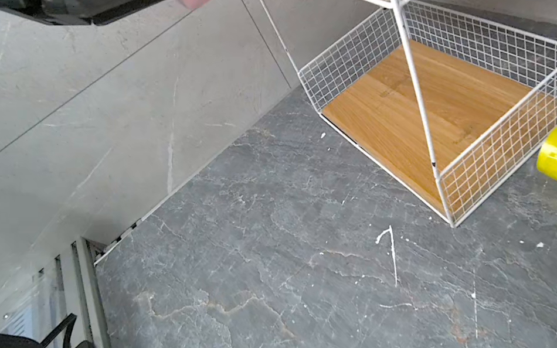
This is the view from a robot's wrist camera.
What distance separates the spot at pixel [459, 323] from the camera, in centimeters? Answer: Depth: 33.6cm.
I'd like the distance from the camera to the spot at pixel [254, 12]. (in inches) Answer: I'd say 27.8in.
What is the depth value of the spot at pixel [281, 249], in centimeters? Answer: I'd estimate 49.5cm.
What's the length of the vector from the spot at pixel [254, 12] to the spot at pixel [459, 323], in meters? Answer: approx 0.576m
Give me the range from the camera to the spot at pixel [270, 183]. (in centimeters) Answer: About 58.2cm from the camera.
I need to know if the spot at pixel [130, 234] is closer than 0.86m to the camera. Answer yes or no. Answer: yes
